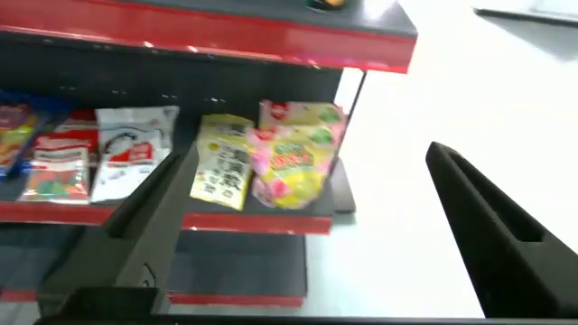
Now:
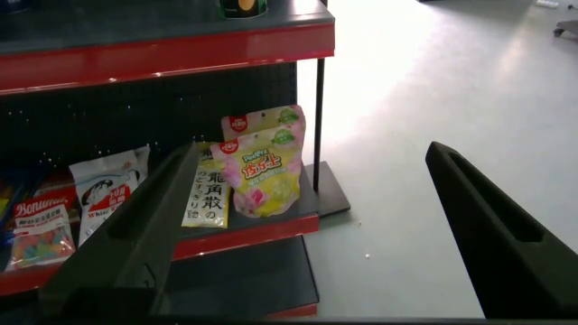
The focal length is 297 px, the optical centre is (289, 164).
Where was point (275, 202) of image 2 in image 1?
[294, 197]
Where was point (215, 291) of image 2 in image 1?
[209, 261]
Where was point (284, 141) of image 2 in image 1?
[322, 141]
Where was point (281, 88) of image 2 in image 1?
[325, 80]
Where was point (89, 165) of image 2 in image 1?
[116, 113]
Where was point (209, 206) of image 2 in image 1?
[227, 184]
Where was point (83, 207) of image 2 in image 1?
[103, 154]
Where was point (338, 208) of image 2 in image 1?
[343, 209]
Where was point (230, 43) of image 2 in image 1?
[308, 37]
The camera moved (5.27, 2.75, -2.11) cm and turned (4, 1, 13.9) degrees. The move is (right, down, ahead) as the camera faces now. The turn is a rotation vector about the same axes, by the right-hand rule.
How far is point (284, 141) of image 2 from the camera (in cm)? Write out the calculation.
Same point in image 1: (322, 141)
Lens distortion: small
With the camera's turn undone = (322, 141) rotated by (-4, -1, -13.9) degrees = (313, 155)
Disparity in x = 313 − 284 = 29 px
Pixels from centre = 313 − 289 = 24 px
Depth = (focal length × move right − pixels from centre × move ahead) ÷ disparity = (297 × 5.27 − 24 × (-2.11)) ÷ 29 = (1565.19 − (-50.64)) ÷ 29 = 1615.83 ÷ 29 = 55.7 cm
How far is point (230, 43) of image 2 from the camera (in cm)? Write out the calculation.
Same point in image 1: (308, 37)
Lens distortion: small
With the camera's turn undone = (308, 37) rotated by (-4, -1, -13.9) degrees = (275, 60)
Disparity in x = 275 − 230 = 45 px
Pixels from centre = 275 − 289 = -14 px
Depth = (focal length × move right − pixels from centre × move ahead) ÷ disparity = (297 × 5.27 − (-14) × (-2.11)) ÷ 45 = (1565.19 − 29.54) ÷ 45 = 1535.65 ÷ 45 = 34.1 cm
